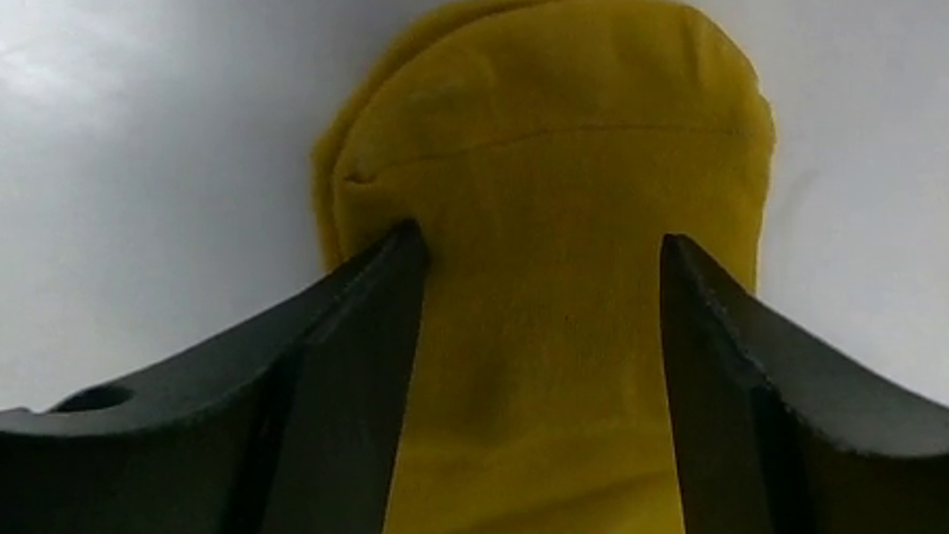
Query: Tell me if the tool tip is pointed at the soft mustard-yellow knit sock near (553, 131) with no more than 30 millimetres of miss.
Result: Yes.
